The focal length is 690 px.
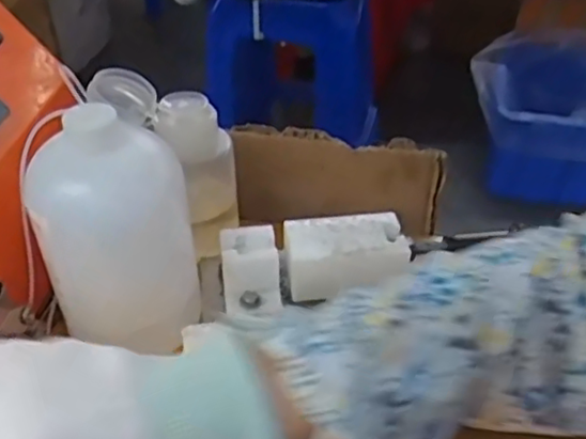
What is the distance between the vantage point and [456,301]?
294 mm

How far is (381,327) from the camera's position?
27.9 cm

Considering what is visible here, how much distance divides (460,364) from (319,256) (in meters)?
0.129

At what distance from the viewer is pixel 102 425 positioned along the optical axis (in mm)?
222

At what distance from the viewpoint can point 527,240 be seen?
32.4cm

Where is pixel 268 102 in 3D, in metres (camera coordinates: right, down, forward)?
(-0.059, -0.288, 1.719)

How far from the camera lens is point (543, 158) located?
5.185 ft

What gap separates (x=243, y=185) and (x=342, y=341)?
0.891 feet

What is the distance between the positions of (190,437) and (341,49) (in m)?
1.344

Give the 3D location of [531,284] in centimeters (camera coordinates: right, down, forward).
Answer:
(10.6, 2.9, 30.2)

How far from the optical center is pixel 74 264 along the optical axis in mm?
353

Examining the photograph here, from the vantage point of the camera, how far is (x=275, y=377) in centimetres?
24.9

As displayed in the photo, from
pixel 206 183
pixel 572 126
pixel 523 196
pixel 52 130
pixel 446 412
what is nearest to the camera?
pixel 446 412

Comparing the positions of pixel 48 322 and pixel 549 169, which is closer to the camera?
pixel 48 322

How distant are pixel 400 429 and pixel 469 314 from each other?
5.9 cm

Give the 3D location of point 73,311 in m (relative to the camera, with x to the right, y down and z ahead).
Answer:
(-0.118, 0.049, 0.372)

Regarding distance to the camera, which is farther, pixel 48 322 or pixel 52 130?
pixel 48 322

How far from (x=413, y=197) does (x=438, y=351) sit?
22.5 centimetres

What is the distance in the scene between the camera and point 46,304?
37.9cm

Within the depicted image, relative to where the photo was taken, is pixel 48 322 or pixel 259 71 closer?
pixel 48 322

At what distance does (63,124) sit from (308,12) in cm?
108.8

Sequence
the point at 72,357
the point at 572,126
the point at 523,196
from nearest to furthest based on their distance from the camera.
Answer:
the point at 72,357, the point at 572,126, the point at 523,196

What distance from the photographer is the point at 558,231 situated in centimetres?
32.5
